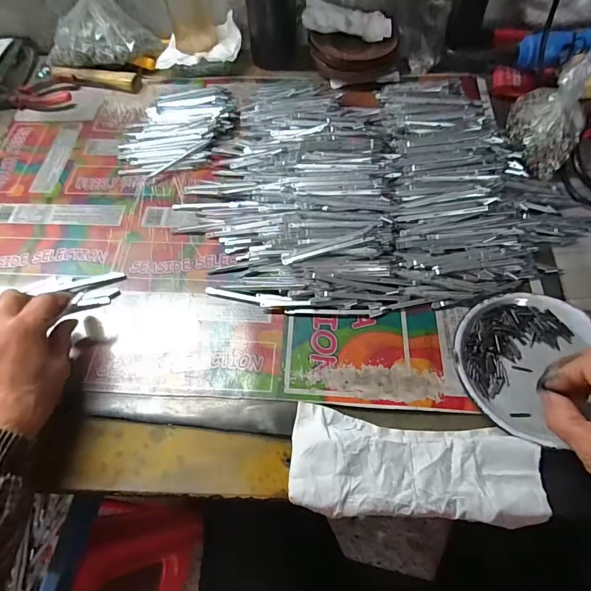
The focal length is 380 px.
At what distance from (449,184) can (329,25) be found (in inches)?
12.27

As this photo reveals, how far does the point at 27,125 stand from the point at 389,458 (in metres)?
0.614

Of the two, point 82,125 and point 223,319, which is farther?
point 82,125

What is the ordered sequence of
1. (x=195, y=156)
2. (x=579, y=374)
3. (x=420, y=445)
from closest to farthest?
(x=579, y=374), (x=420, y=445), (x=195, y=156)

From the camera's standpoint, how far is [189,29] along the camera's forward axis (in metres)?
0.554

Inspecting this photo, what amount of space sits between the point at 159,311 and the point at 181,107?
281mm

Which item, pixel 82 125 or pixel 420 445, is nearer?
pixel 420 445

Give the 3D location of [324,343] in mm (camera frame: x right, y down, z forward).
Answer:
(26, 45, 349)

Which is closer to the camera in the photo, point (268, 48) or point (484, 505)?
point (484, 505)

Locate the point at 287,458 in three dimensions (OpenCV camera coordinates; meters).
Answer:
(-0.007, 0.131, 0.296)

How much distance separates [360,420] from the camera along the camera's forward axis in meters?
0.312

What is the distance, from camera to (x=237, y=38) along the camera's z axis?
0.555 metres

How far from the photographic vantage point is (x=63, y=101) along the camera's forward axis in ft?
1.786

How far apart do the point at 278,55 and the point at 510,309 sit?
1.555 feet

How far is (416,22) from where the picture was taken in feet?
1.804

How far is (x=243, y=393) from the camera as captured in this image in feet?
1.055

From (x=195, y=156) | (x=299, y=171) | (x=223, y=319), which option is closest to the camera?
(x=223, y=319)

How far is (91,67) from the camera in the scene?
1.810ft

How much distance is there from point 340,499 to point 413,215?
0.874 ft

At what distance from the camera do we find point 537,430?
0.977 feet

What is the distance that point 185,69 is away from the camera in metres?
0.559

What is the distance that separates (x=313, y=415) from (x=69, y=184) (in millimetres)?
402

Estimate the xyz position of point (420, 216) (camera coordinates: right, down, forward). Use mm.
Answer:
(121, -75, 385)
